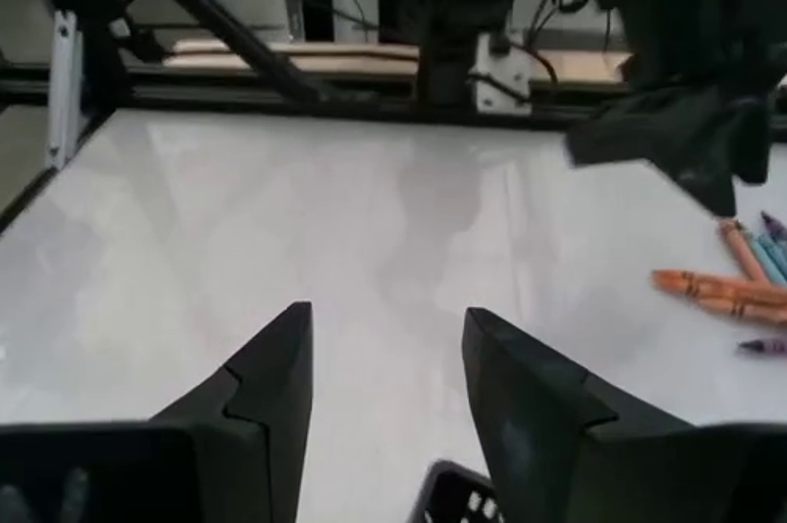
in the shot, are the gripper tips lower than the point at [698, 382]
no
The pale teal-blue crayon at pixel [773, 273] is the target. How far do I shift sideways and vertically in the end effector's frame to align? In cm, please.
29.2 to the right, 8.7 down
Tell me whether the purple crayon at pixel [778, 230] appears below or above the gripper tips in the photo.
above
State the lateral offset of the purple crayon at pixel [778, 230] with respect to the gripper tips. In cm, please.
31.7 to the right
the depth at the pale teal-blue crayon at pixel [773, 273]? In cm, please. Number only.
35.2
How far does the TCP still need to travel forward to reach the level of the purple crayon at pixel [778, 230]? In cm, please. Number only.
26.0
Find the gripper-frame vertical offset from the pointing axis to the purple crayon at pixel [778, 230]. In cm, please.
6.8 down
